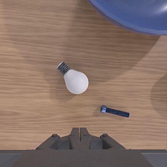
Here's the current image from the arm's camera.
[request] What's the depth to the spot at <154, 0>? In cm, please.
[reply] about 18.5 centimetres
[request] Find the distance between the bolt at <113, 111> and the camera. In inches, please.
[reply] about 7.0 inches
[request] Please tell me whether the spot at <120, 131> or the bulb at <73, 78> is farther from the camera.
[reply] the spot at <120, 131>
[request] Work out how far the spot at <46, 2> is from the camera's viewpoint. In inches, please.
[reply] about 7.1 inches
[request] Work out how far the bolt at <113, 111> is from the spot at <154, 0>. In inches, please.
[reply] about 5.3 inches
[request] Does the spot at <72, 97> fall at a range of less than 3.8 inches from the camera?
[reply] no
